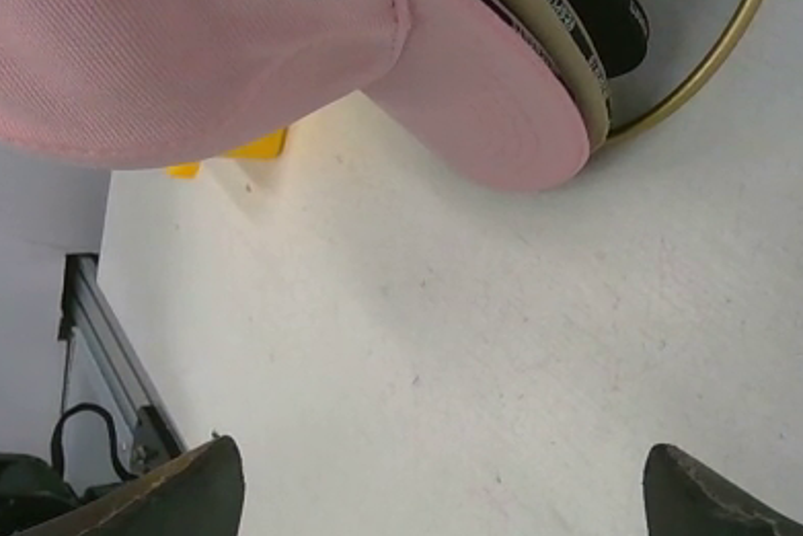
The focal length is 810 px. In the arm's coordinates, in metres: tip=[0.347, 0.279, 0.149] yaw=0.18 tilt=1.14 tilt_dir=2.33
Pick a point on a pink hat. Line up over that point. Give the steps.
Pink hat: pixel (89, 15)
Going straight down, the gripper lands at: (792, 425)
Gap right in the picture ≈ -0.031 m
Gap up in the picture ≈ 0.078 m
Picture right, in the arm's axes = (cos(yaw), sin(yaw)) = (cos(0.18), sin(0.18)) = (0.984, 0.179)
Picture up, in the arm's axes = (-sin(yaw), cos(yaw)) = (-0.179, 0.984)
Move = gap right × picture right + gap up × picture up = -0.031 × (0.984, 0.179) + 0.078 × (-0.179, 0.984) = (-0.044, 0.071) m
Target = tip + move = (0.347, 0.279) + (-0.044, 0.071) = (0.303, 0.350) m
Distance to move = √((-0.044)² + 0.071²) = 0.084 m
Lined up to begin with (within 0.02 m)? 0.084 ≥ 0.02, so no
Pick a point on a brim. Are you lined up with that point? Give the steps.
Brim: pixel (467, 87)
Going straight down, the gripper lands at: (792, 425)
Gap right in the picture ≈ -0.046 m
Gap up in the picture ≈ 0.090 m
Picture right, in the arm's axes = (cos(yaw), sin(yaw)) = (cos(0.18), sin(0.18)) = (0.984, 0.179)
Picture up, in the arm's axes = (-sin(yaw), cos(yaw)) = (-0.179, 0.984)
Move = gap right × picture right + gap up × picture up = -0.046 × (0.984, 0.179) + 0.090 × (-0.179, 0.984) = (-0.061, 0.080) m
Target = tip + move = (0.347, 0.279) + (-0.061, 0.080) = (0.286, 0.359) m
Distance to move = √((-0.061)² + 0.080²) = 0.101 m
Lined up (within 0.02 m)? 0.101 ≥ 0.02, so no
